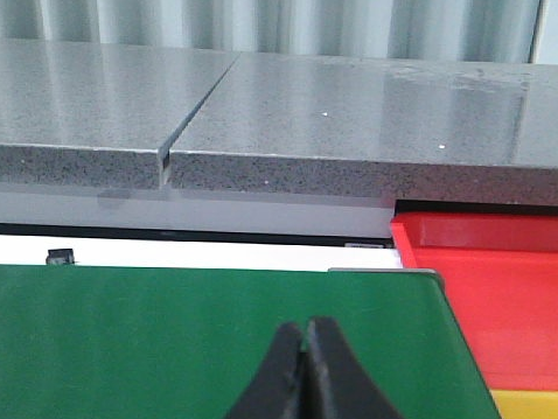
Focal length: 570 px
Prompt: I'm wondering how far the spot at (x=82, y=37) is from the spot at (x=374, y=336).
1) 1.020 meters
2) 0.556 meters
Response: 1

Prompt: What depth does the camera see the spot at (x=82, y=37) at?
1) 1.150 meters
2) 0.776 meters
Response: 1

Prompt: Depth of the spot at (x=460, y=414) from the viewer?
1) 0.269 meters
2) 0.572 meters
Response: 1

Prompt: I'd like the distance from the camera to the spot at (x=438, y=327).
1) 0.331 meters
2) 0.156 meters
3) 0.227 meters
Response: 1

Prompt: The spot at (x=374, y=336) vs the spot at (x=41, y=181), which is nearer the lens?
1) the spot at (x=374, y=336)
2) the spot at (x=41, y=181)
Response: 1

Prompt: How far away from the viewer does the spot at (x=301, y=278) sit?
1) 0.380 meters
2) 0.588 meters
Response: 1

